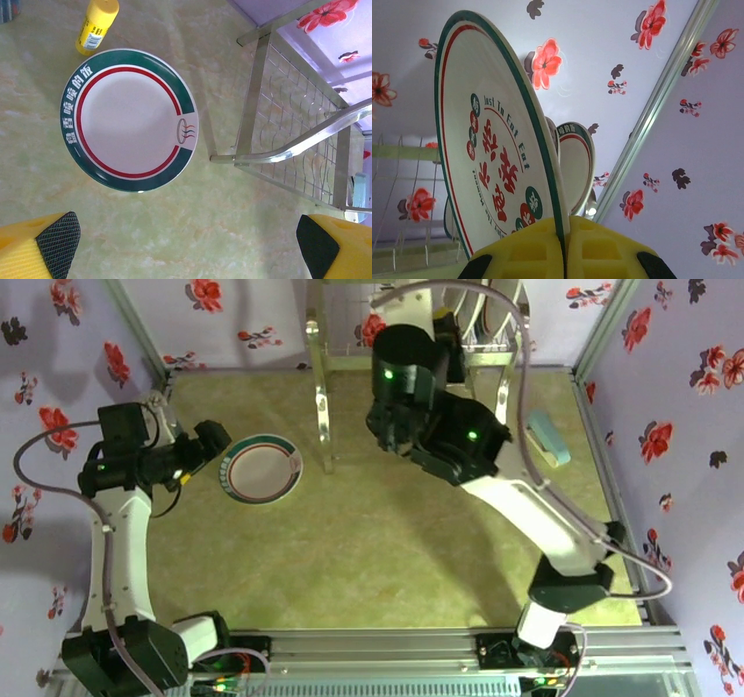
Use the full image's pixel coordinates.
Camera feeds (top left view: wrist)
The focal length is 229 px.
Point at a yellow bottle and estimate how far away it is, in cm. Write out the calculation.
Location: (96, 24)
Endpoints: (84, 22), (108, 30)
Size in the image = sqrt((108 - 84)^2 + (30 - 22)^2) = 25 px
Physical size ≈ 2.7 cm
Distance = focal length * physical size / size in the image = 229 * 2.7 / 25 = 24.7 cm
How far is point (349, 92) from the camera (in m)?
0.69
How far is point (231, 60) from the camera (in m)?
0.47
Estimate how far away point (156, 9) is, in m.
0.38
